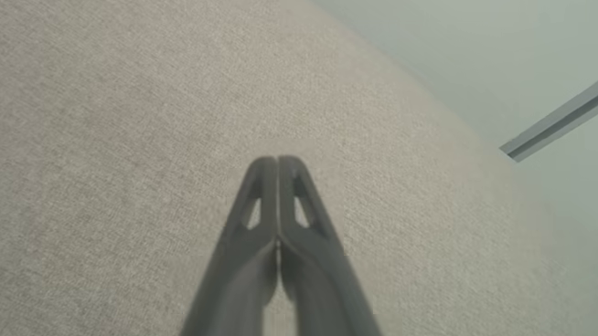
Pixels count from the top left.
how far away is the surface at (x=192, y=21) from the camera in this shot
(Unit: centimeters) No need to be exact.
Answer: 30 cm
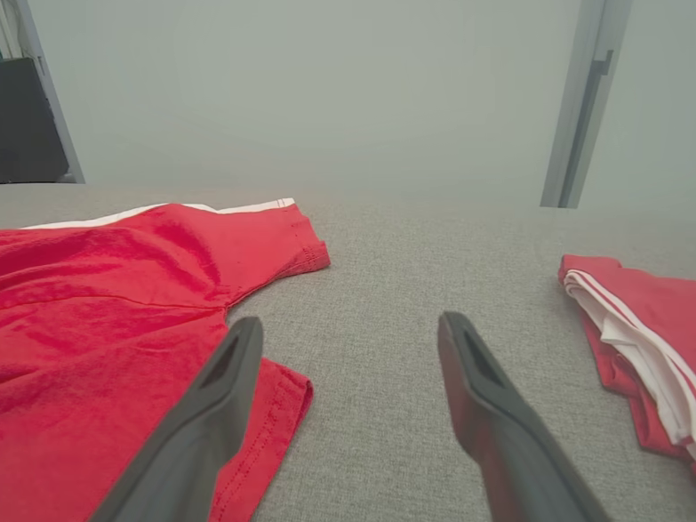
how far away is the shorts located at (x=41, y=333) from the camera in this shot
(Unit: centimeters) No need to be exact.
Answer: 27 cm
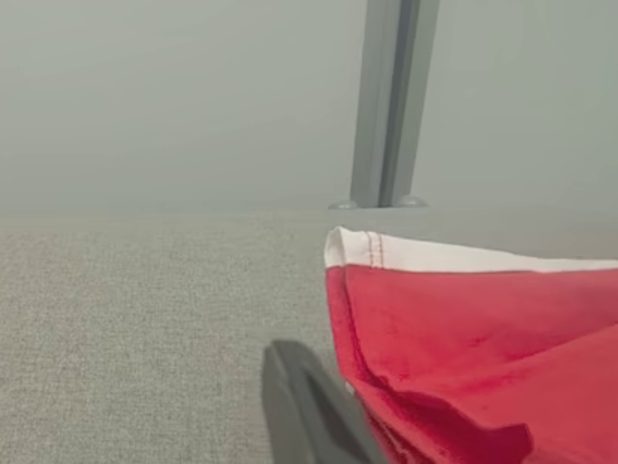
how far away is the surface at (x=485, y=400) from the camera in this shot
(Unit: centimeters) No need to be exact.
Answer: 21 cm
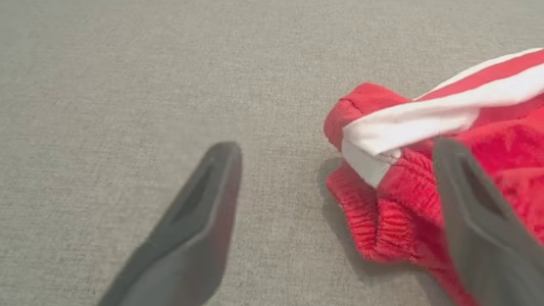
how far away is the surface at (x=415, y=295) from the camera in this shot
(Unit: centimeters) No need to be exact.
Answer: 20 cm
